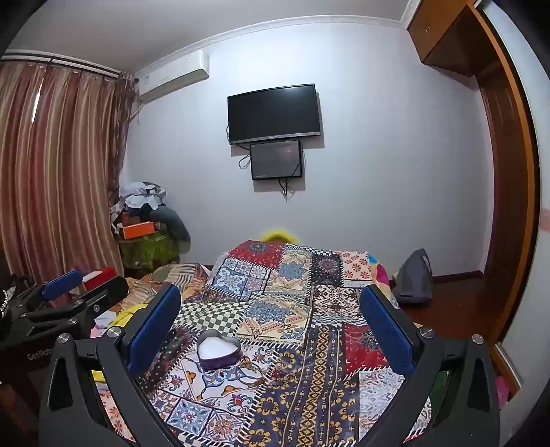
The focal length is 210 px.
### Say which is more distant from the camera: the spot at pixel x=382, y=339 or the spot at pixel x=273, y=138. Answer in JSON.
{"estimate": "spot at pixel x=273, y=138"}

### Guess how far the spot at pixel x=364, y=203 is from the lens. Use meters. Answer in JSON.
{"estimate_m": 1.52}

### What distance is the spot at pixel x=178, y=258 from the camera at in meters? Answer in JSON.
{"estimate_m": 2.02}

